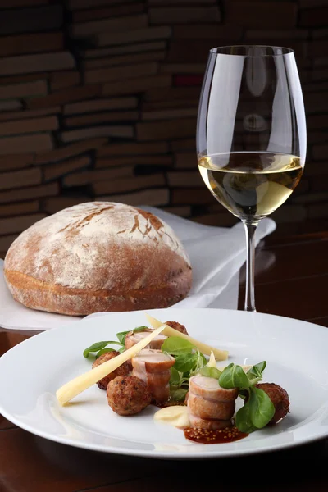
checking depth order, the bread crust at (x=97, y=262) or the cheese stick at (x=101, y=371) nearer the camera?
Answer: the cheese stick
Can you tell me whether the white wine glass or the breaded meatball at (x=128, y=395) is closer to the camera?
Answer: the breaded meatball
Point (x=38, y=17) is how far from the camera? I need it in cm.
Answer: 172.7cm
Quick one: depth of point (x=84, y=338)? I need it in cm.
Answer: 108.4cm
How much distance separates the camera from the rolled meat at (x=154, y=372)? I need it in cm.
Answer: 94.9cm
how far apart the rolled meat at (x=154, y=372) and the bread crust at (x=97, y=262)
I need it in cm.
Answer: 34.0cm
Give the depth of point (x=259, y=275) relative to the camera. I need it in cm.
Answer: 139.7cm
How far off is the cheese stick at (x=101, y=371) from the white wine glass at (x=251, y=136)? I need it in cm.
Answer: 27.7cm
